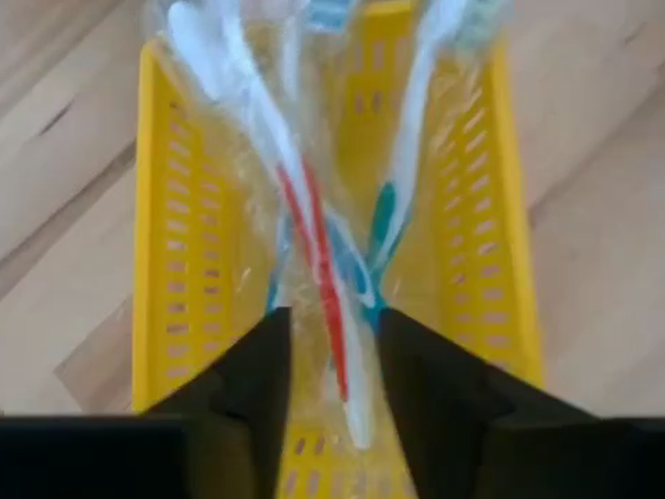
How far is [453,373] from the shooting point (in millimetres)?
72

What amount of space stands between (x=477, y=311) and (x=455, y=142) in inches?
2.17

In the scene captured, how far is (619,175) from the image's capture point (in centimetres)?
18.7

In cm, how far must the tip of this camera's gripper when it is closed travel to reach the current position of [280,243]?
3.2

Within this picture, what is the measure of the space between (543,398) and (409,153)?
0.265 feet

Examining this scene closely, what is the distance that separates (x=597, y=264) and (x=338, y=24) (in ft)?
0.45

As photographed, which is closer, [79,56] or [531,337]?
[531,337]

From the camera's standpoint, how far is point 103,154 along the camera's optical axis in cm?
20.2

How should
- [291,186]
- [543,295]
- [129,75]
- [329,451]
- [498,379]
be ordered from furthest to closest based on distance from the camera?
[129,75] → [543,295] → [329,451] → [291,186] → [498,379]

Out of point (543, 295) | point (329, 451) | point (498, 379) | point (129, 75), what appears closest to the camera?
point (498, 379)

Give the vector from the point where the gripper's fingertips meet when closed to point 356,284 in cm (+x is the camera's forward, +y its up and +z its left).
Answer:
(1.7, 1.0, -0.5)

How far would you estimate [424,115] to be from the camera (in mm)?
135

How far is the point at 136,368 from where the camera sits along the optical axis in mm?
123

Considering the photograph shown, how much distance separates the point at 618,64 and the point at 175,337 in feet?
0.67

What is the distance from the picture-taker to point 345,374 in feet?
0.45

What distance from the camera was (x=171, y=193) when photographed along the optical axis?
0.14m

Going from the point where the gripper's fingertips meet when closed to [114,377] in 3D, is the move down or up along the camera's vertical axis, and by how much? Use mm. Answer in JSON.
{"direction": "down", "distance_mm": 36}

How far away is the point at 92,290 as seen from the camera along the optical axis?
193mm

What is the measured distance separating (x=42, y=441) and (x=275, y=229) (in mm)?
97

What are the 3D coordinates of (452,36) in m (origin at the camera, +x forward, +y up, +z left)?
(0.122, 0.056, -0.031)

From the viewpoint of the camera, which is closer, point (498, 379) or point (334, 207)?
point (498, 379)

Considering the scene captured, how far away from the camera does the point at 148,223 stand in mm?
127

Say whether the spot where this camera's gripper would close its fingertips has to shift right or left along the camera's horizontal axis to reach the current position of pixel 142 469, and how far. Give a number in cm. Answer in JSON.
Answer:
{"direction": "left", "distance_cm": 1.6}

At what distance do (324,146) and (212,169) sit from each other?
0.182 ft

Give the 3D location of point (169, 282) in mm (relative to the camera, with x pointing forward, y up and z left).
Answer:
(137, -10, 51)

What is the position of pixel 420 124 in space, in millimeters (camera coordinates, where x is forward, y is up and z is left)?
(131, 36, -25)

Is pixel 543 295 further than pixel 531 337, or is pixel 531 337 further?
pixel 543 295
